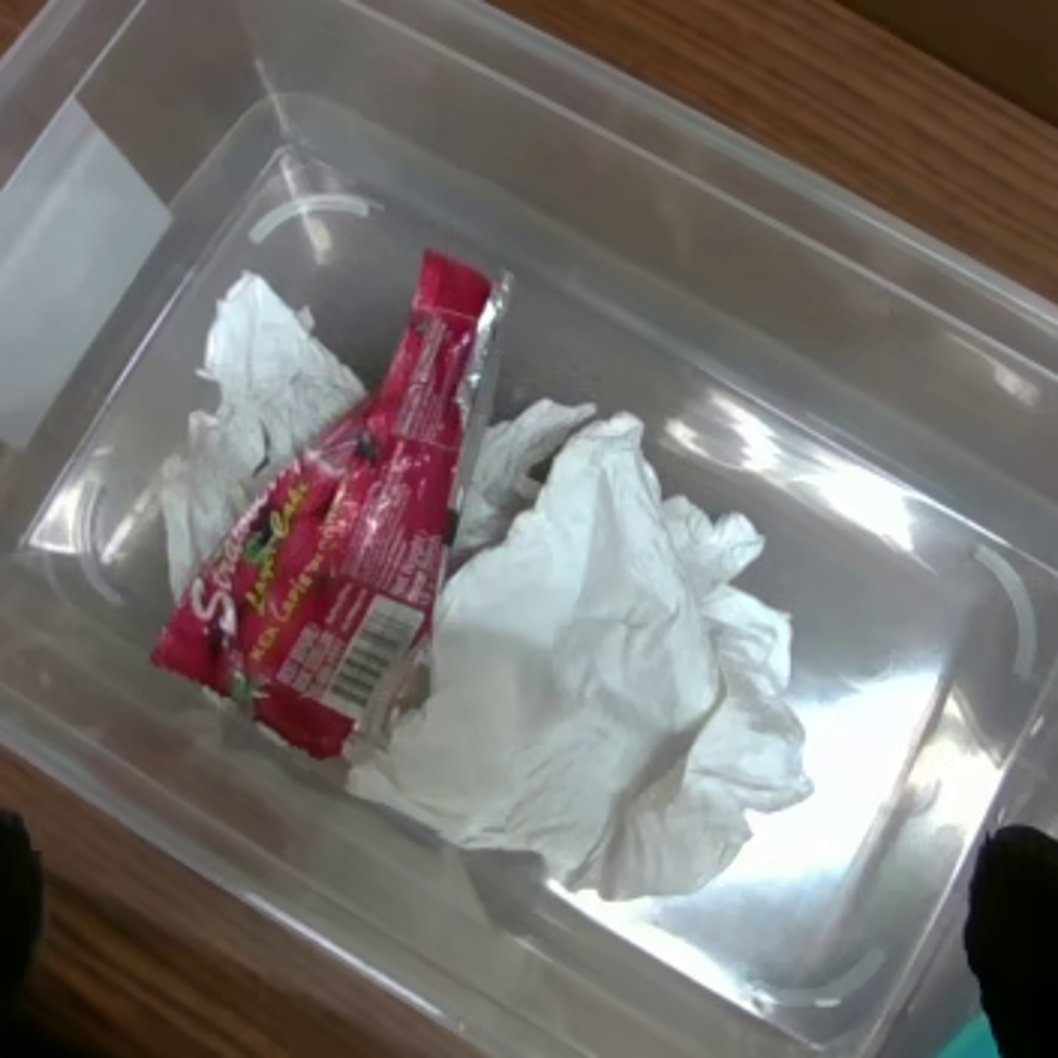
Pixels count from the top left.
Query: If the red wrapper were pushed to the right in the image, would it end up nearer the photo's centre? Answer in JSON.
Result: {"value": "yes"}
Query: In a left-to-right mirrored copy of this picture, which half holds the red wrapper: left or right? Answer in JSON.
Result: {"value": "right"}
